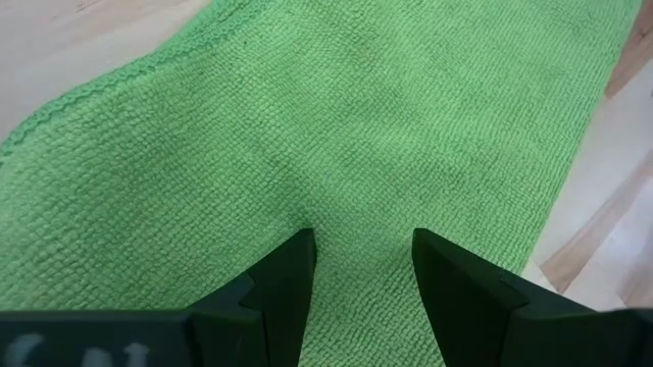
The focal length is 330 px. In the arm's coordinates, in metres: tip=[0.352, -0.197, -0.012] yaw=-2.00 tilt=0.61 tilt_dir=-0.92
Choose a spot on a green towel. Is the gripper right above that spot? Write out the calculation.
Green towel: pixel (361, 118)
Where the gripper would land: (359, 244)
Gap right in the picture ≈ -0.001 m
Gap up in the picture ≈ 0.043 m
Picture right, in the arm's axes = (cos(yaw), sin(yaw)) = (cos(-2.00), sin(-2.00)) = (-0.416, -0.909)
Picture up, in the arm's axes = (-sin(yaw), cos(yaw)) = (0.909, -0.416)
Move = gap right * picture right + gap up * picture up = -0.001 * (-0.416, -0.909) + 0.043 * (0.909, -0.416) = (0.040, -0.017) m
New position = tip + move = (0.352, -0.197) + (0.040, -0.017) = (0.392, -0.214) m
Distance to move = sqrt(0.040^2 + (-0.017)^2) = 0.043 m
Lined up (within 0.02 m)? 0.043 >= 0.02, so no
